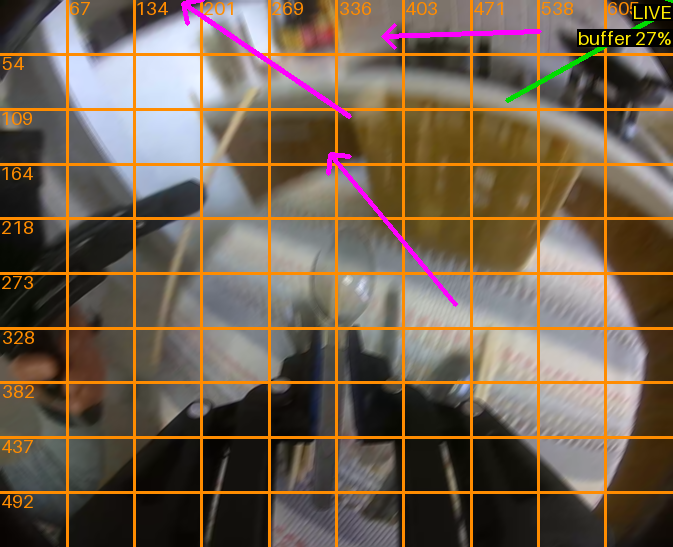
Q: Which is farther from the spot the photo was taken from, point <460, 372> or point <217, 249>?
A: point <217, 249>
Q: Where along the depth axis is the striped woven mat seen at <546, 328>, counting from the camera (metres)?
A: 0.175
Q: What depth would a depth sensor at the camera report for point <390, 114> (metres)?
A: 0.147
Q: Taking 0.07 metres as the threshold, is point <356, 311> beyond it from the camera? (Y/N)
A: Y
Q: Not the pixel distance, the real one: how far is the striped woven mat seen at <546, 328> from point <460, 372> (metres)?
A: 0.097
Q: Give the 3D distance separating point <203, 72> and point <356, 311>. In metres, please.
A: 0.603
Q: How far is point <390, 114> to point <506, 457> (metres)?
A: 0.187
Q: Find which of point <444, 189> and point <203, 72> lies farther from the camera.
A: point <203, 72>
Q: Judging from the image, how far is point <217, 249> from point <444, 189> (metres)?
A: 0.273
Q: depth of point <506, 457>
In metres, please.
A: 0.044
